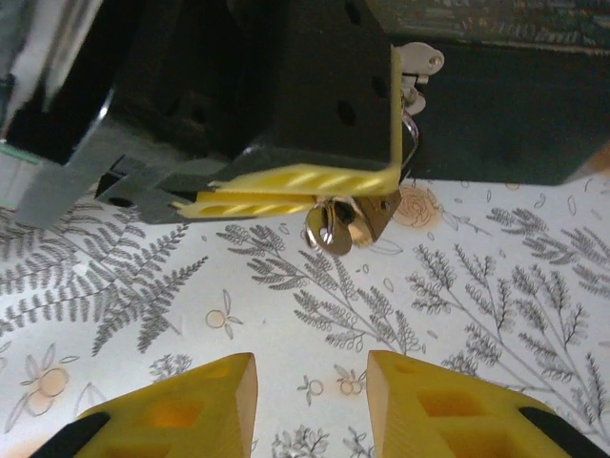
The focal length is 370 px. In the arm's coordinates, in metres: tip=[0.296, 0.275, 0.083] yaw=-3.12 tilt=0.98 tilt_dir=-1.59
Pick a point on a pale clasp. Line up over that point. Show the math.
Pale clasp: pixel (416, 63)
Going straight down, the gripper lands at: (302, 402)
Gap right in the picture ≈ 0.040 m
Gap up in the picture ≈ 0.105 m
Picture right, in the arm's axes = (cos(yaw), sin(yaw)) = (cos(-3.12), sin(-3.12)) = (-1.000, -0.022)
Picture up, in the arm's axes = (-sin(yaw), cos(yaw)) = (0.022, -1.000)
Move = gap right · picture right + gap up · picture up = 0.040 · (-1.000, -0.022) + 0.105 · (0.022, -1.000) = (-0.038, -0.106) m
New position = tip + move = (0.296, 0.275) + (-0.038, -0.106) = (0.258, 0.169) m
Distance to move = √((-0.038)² + (-0.106)²) = 0.113 m
Lined up already (within 0.02 m)? 0.113 ≥ 0.02, so no
